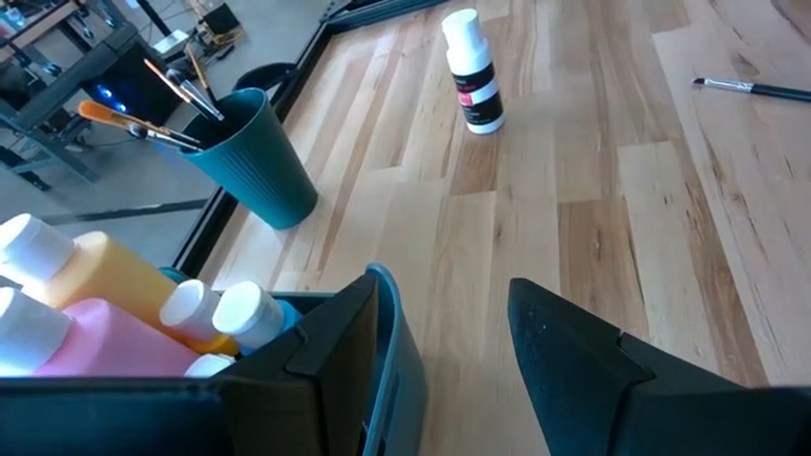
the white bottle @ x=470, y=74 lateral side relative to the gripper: Right.
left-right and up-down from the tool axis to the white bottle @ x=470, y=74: Right: 3.8 centimeters; up: 6.2 centimeters.
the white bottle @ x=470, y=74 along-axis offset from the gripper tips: 24.7 centimeters.
